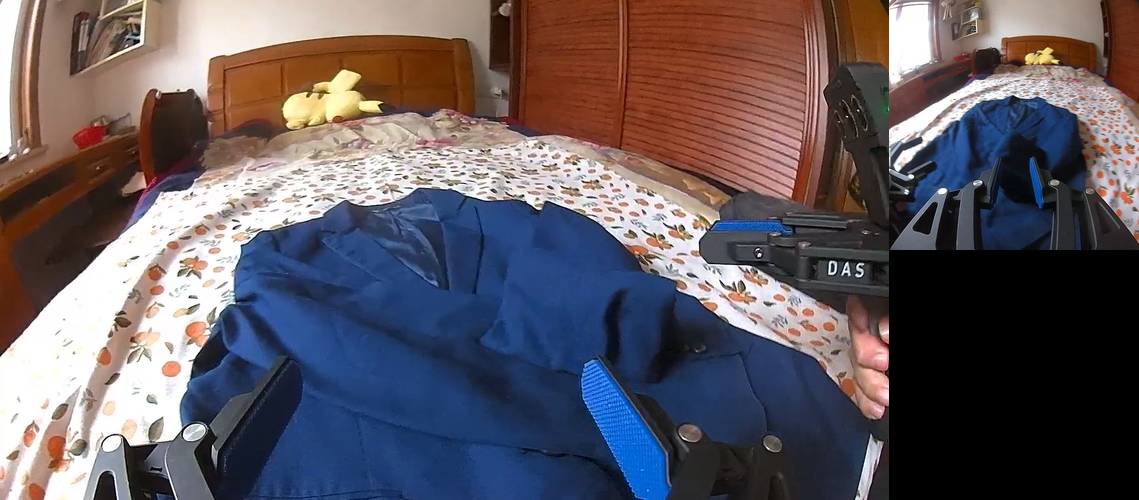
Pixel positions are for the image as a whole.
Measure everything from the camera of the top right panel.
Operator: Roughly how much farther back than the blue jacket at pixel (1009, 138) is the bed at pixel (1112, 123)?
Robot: 13.5 centimeters
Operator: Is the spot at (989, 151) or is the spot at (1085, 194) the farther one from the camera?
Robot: the spot at (989, 151)
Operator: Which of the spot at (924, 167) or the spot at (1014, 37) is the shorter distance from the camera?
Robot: the spot at (924, 167)
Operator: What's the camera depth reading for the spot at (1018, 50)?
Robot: 157.9 centimeters
